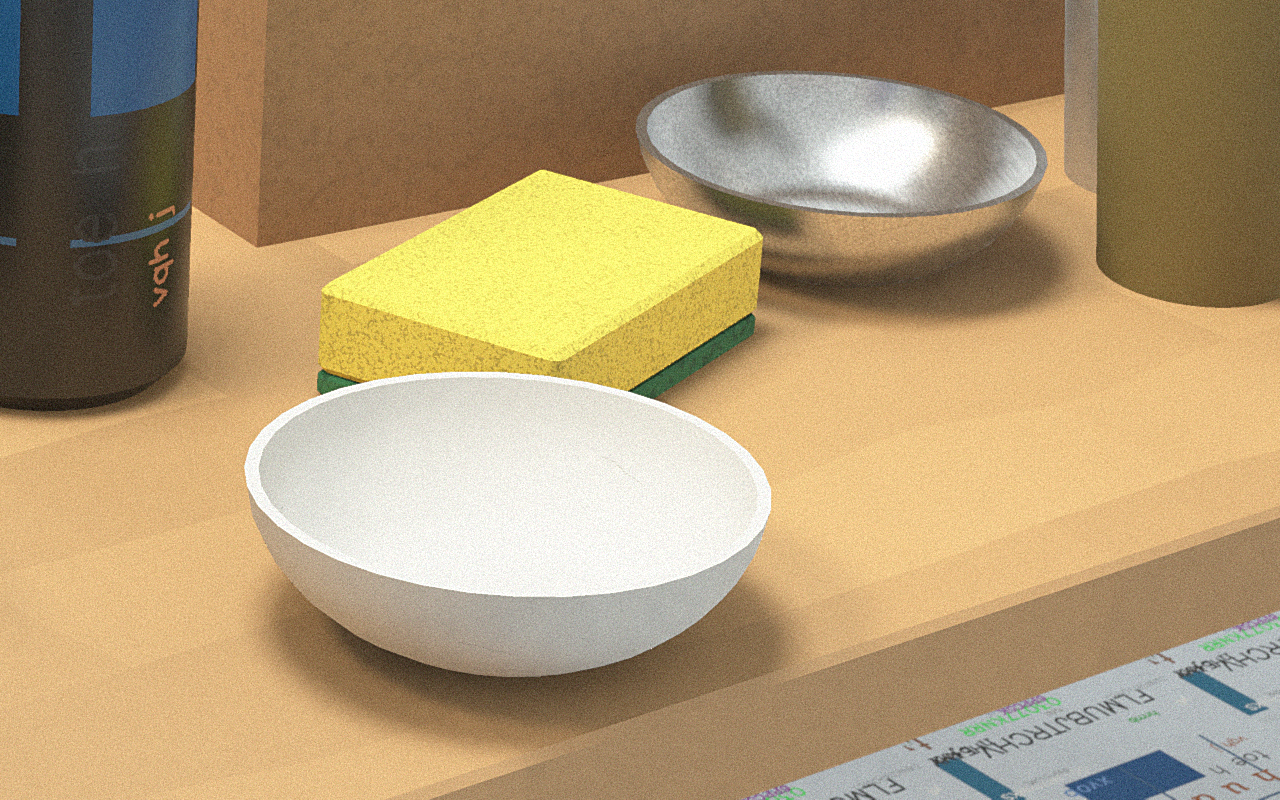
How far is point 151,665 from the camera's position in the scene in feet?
2.956

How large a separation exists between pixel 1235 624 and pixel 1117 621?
4.5cm

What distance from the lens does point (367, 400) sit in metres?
0.957

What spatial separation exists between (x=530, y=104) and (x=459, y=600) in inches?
12.42

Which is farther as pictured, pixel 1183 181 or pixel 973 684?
pixel 1183 181

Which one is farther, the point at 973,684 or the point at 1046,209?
the point at 1046,209

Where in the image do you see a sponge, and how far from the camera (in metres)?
(548, 292), 1.031 metres

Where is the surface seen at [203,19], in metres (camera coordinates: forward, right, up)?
(1.122, -0.116, 0.101)

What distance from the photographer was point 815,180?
117.8 centimetres

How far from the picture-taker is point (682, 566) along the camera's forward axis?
939 mm

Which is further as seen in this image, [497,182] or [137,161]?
[497,182]

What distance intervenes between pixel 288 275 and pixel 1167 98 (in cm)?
23.5

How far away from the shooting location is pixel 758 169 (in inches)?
46.25

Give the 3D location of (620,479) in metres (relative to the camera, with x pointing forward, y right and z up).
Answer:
(0.963, -0.004, -0.018)

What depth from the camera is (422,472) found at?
964 millimetres

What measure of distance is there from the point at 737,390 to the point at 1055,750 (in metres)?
1.851

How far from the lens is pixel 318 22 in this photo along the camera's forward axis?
3.627 ft

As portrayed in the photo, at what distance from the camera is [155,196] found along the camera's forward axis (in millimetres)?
1002
